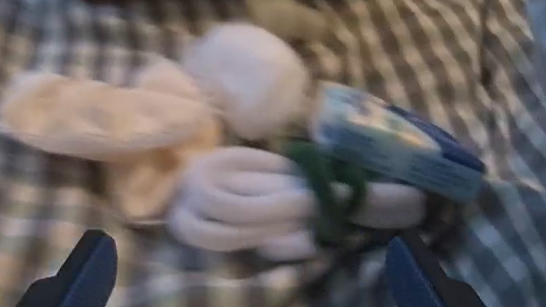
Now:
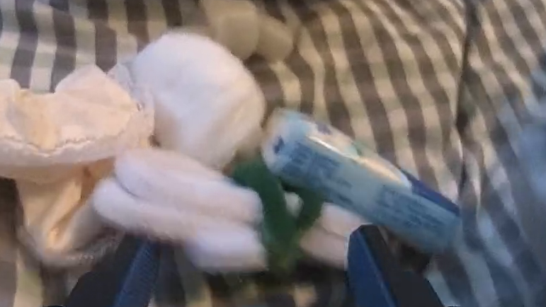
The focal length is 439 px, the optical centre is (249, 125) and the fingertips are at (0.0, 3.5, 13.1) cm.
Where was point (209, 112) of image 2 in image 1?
[262, 85]
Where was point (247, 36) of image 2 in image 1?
[287, 24]
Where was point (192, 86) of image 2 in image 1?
[244, 66]
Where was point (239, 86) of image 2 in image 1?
[284, 63]
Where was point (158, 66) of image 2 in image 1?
[214, 53]
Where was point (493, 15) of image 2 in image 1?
out of view
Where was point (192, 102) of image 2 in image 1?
[246, 79]
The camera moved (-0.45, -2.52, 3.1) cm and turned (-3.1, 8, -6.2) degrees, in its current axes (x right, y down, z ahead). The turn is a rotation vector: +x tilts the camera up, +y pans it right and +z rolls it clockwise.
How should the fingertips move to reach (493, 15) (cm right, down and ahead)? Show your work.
In image 1: out of view, so can't triangulate
Depth by eye ≈ 24.3 cm
Right of the camera ≈ 15.7 cm
Down from the camera ≈ -7.0 cm
Offset = (right, down, depth) - fingertips = (15.7, -7.0, 24.3) - (0.0, 3.5, 13.1) = (15.7, -10.5, 11.2) cm
Between the fingers? no
